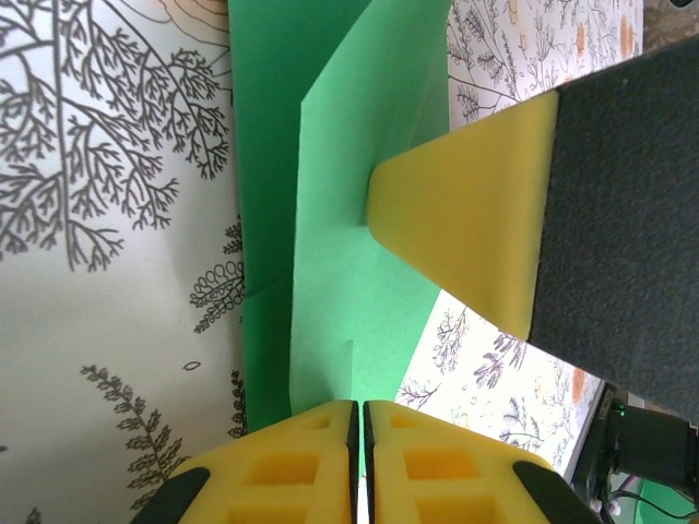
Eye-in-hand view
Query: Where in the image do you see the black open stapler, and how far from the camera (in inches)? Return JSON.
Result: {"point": null, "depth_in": null}
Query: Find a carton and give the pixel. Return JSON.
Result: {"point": null}
